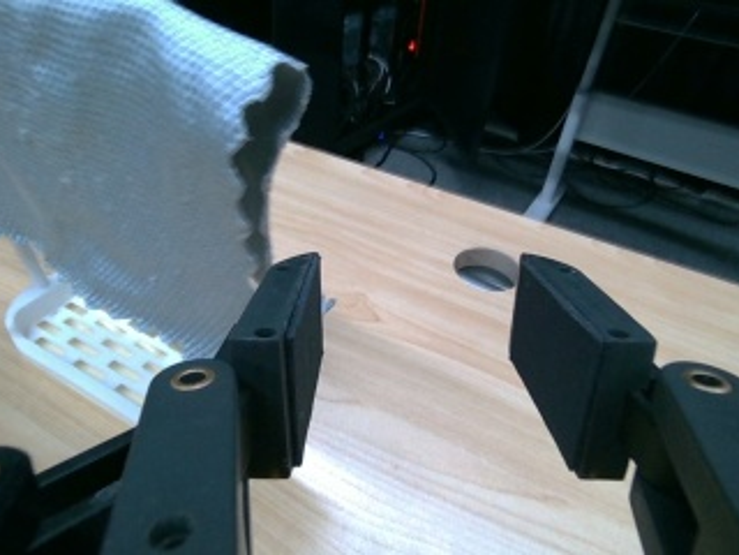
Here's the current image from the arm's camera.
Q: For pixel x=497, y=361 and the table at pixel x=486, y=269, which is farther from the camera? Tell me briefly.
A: the table at pixel x=486, y=269
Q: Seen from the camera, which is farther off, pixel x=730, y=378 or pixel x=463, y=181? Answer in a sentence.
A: Pixel x=463, y=181 lies farther out.
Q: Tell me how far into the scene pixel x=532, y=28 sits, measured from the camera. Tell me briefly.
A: Depth: 171.5 centimetres.
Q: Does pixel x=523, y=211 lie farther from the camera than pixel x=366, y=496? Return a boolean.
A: true
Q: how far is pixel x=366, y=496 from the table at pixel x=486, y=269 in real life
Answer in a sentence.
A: The distance is about 19.5 centimetres.
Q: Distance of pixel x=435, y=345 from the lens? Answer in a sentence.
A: The camera is 30.7 centimetres from pixel x=435, y=345.
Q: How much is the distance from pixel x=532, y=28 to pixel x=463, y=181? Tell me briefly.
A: About 57.8 centimetres, straight-line.
